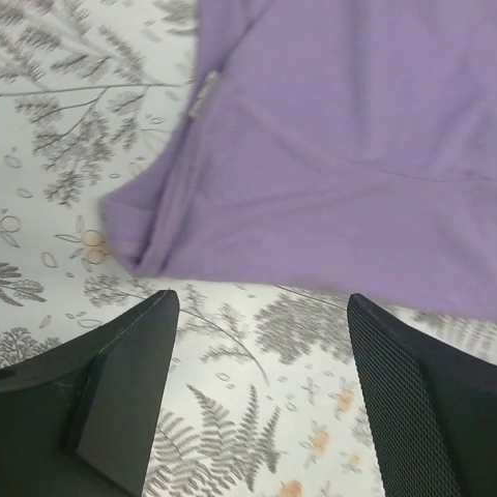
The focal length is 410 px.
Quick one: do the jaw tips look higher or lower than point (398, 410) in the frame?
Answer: higher
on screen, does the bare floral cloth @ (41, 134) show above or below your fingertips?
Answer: above
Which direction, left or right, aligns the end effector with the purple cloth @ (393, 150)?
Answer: right
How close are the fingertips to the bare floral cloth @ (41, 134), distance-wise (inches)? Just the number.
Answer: 5
